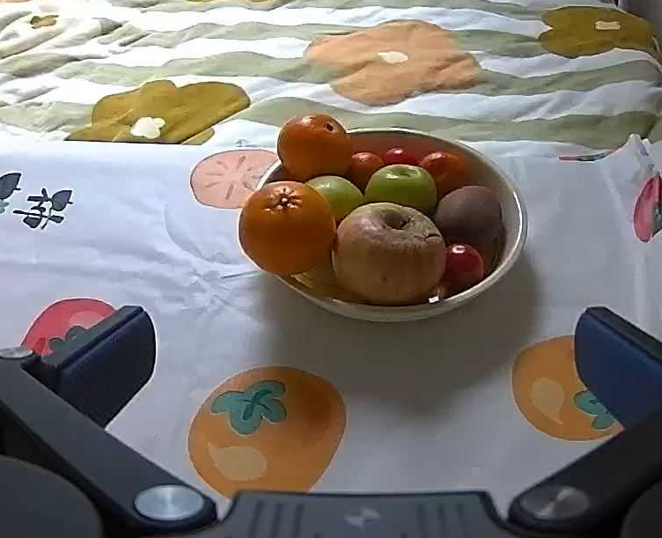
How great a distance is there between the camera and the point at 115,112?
981 mm

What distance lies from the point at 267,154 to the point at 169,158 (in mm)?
91

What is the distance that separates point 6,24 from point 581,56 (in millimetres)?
1127

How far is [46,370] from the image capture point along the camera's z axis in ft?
0.317

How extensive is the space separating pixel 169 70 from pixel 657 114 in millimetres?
796

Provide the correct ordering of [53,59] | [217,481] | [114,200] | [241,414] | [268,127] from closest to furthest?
[217,481] → [241,414] → [114,200] → [268,127] → [53,59]

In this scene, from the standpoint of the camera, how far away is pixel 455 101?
3.161 feet

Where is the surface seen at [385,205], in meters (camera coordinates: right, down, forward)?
(0.036, -0.042, 0.433)

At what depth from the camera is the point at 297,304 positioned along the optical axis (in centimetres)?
46.1

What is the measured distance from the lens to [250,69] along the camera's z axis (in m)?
1.031

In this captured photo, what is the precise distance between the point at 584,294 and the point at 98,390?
0.411m

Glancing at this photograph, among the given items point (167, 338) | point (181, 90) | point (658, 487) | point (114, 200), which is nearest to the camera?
point (658, 487)

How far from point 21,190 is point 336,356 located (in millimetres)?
335

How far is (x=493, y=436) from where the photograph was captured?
382 millimetres

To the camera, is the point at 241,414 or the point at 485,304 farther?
the point at 485,304

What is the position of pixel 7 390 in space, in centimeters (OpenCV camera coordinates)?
(-4.4, 1.8, 8.2)

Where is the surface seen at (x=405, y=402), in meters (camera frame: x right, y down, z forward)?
(0.045, 0.084, 0.403)

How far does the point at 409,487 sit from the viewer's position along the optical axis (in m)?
0.363

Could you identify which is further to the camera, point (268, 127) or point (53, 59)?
point (53, 59)

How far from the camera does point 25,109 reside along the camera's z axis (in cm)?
101.1

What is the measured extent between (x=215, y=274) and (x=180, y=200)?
95mm

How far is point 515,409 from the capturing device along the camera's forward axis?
39.4 cm

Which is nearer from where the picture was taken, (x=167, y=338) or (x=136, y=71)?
(x=167, y=338)
